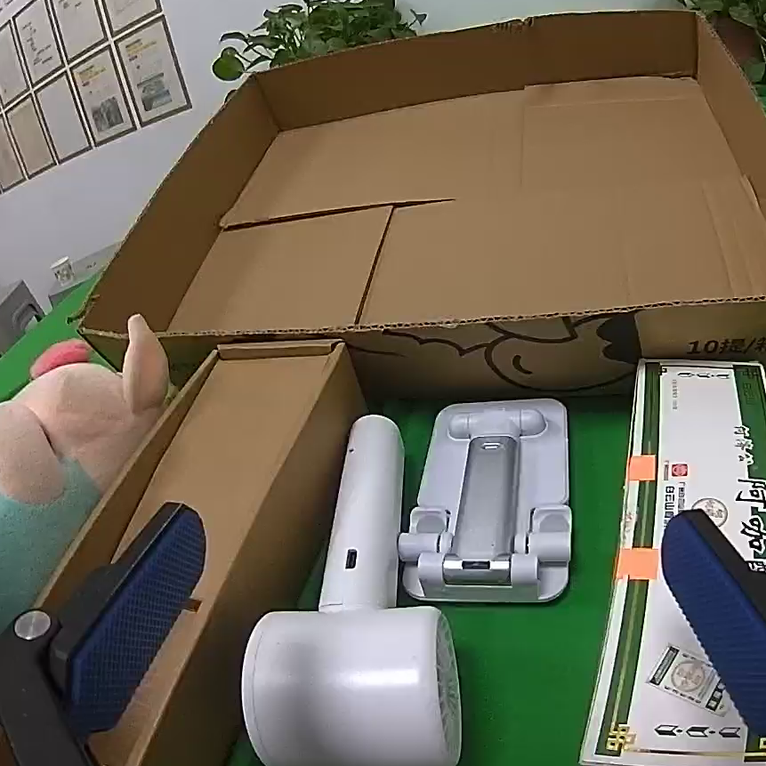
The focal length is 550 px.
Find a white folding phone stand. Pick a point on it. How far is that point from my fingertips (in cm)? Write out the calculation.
Where the fingertips would meet: pixel (434, 503), depth ≈ 12.9 cm
White folding phone stand: pixel (488, 524), depth ≈ 19.1 cm
Ahead = object depth − fingertip depth = 19.1 − 12.9 = 6.2 cm
Right of the fingertips ≈ 2.0 cm
Down from the fingertips ≈ 2.6 cm
Distance = √(ahead² + right² + down²) = √(6.2² + 2.0² + 2.6²) = 7.0 cm
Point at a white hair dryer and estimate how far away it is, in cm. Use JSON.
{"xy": [350, 685], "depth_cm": 12.5}
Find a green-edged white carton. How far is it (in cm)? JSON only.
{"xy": [666, 717], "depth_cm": 10.7}
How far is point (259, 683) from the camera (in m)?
0.127
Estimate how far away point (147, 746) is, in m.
0.110
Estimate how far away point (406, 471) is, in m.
0.245
